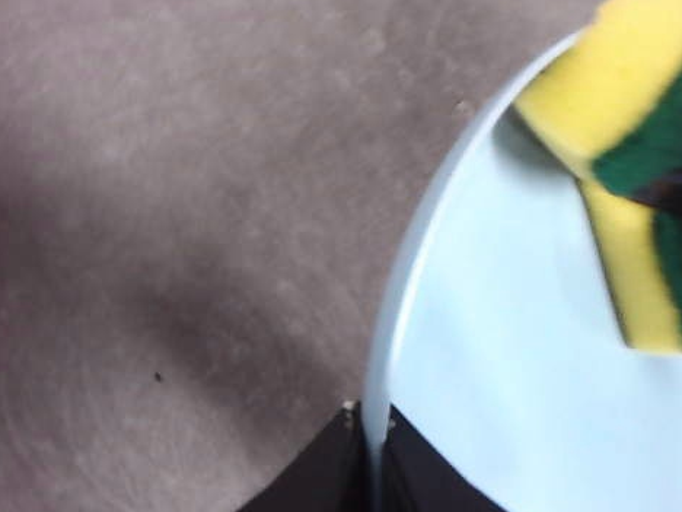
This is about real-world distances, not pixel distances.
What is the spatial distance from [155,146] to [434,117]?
15.9 centimetres

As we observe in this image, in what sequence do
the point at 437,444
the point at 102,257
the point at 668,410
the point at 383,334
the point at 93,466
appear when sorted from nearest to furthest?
the point at 383,334 < the point at 437,444 < the point at 668,410 < the point at 93,466 < the point at 102,257

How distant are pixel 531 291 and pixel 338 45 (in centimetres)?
25.6

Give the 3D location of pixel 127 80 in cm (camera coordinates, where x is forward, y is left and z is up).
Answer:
(33.1, 10.3, 8.4)

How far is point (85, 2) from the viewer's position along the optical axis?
0.340 m

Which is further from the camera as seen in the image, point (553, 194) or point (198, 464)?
point (198, 464)

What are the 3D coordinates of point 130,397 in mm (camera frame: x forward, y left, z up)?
(277, 87, -59)

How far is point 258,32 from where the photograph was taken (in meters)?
0.367

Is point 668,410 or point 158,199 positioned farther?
point 158,199

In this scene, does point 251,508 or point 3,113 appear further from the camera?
point 3,113

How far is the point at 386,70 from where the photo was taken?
388 millimetres

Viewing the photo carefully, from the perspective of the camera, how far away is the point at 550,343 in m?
0.169

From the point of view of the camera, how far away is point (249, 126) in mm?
343

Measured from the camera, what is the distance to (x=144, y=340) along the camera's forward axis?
0.943ft

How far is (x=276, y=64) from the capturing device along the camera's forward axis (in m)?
0.364

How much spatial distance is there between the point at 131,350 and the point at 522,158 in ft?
0.630

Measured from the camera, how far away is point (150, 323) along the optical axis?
0.291 meters

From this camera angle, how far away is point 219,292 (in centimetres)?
30.5

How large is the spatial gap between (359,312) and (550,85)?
0.187 meters

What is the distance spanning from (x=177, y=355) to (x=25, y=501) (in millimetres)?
78

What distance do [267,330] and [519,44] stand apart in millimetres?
260

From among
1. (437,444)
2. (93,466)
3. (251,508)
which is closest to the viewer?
(251,508)

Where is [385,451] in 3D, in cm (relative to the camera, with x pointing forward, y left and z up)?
(10.7, -0.7, -3.2)
